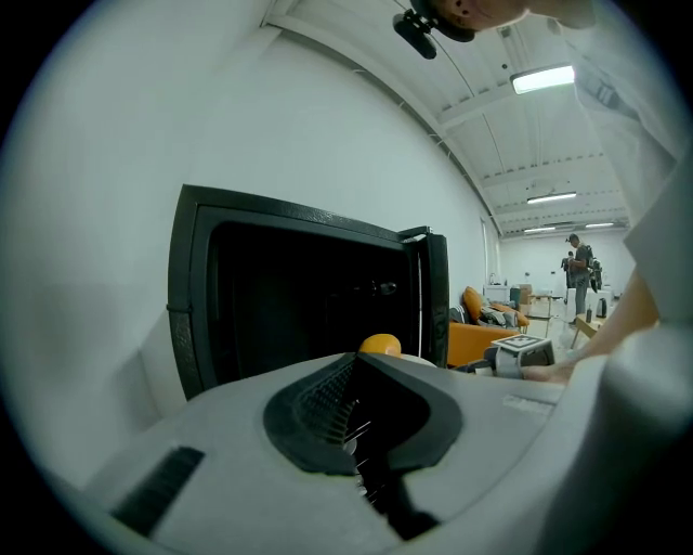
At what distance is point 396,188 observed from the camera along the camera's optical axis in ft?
3.25

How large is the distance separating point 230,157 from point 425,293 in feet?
2.37

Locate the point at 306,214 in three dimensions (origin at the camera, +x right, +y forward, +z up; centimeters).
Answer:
(-4.9, 18.0, 7.1)

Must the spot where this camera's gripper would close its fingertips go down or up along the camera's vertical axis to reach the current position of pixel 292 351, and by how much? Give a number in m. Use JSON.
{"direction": "down", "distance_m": 0.171}

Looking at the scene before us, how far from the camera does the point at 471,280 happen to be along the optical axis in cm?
199.0

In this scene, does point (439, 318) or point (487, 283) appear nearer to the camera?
point (439, 318)

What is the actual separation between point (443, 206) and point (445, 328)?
1.64 meters

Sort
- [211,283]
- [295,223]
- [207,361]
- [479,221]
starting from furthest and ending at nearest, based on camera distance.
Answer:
[479,221] > [295,223] > [211,283] > [207,361]

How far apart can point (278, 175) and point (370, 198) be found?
0.48 metres

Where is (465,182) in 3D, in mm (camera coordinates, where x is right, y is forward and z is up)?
(2000, 2245, 1600)

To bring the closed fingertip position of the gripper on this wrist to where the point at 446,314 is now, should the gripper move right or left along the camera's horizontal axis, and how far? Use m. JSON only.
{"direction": "right", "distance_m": 0.181}

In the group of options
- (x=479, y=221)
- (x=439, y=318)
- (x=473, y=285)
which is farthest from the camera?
(x=479, y=221)

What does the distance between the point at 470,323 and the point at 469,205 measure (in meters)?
1.93

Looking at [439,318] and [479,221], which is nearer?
[439,318]

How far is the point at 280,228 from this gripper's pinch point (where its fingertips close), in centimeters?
14.0

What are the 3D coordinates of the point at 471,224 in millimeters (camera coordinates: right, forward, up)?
(1929, 2162, 795)

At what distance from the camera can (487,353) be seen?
0.520ft

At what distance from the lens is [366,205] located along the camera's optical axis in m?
0.81

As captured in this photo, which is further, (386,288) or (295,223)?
(386,288)

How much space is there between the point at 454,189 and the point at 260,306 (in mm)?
2450

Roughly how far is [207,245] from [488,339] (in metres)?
1.67

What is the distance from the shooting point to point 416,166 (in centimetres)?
120.3

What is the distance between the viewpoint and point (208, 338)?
0.12 meters

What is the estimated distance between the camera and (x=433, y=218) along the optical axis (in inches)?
51.32

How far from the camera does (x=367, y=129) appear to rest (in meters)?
0.87

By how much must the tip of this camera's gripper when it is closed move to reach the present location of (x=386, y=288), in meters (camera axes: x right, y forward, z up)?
(0.067, 0.215, 0.026)

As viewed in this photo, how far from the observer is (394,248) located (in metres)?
0.28
